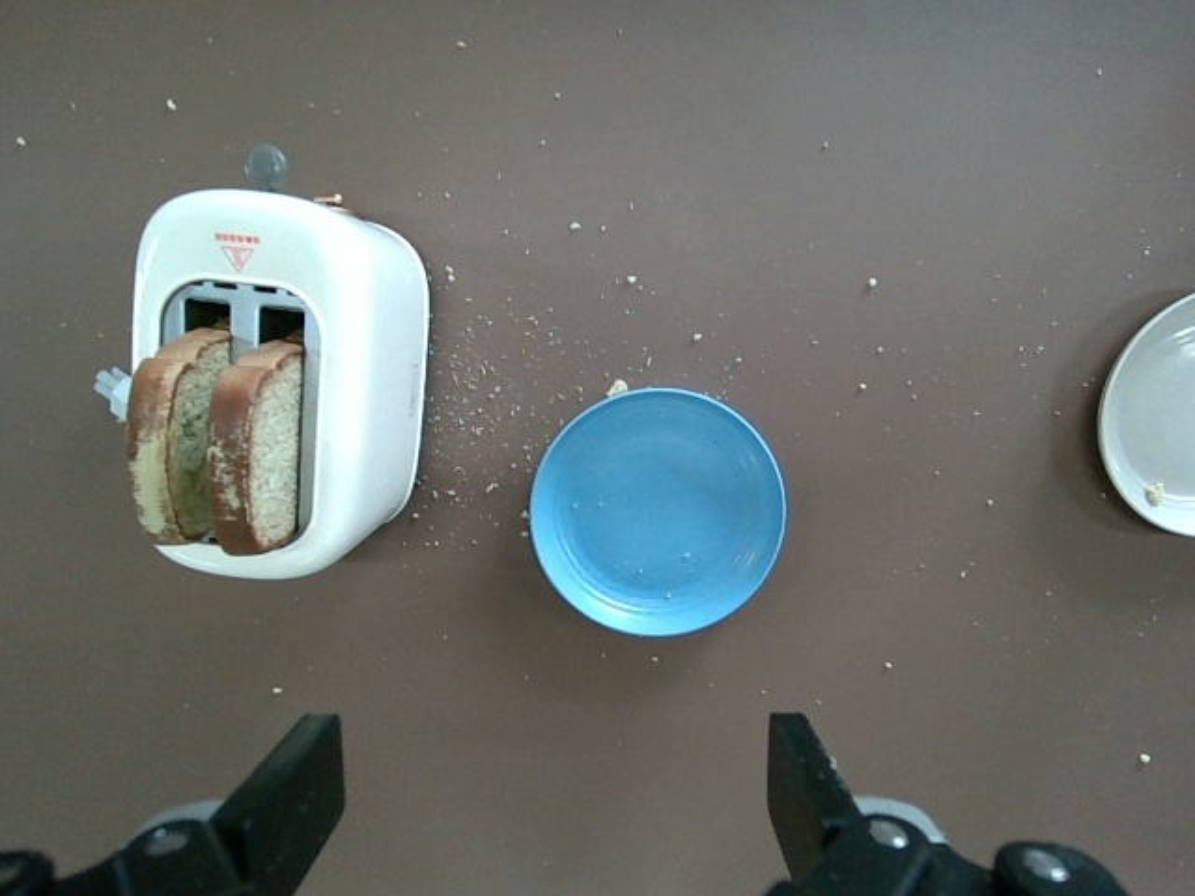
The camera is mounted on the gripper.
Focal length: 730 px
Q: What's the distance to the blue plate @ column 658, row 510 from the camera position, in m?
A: about 0.574 m
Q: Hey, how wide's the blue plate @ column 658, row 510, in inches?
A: about 7.7 in
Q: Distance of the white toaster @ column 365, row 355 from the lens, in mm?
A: about 412 mm
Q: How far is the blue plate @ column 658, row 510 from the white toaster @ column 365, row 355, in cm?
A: about 26.1 cm
